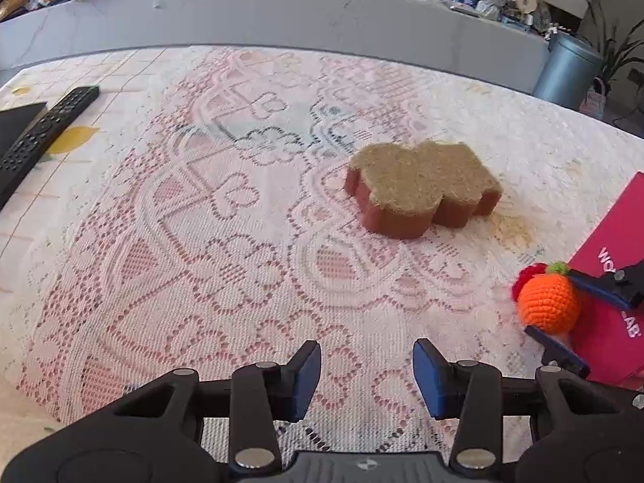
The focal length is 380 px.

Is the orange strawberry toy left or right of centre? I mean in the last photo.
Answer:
right
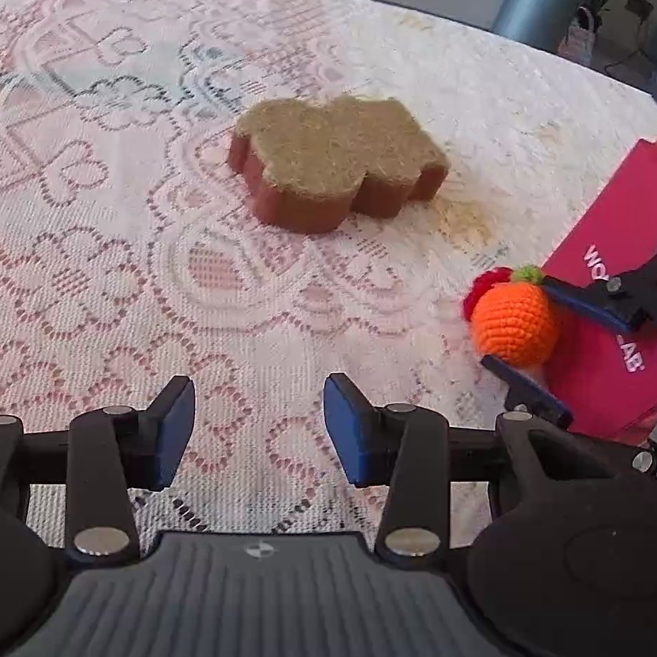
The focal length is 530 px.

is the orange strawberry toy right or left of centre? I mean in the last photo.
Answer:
right
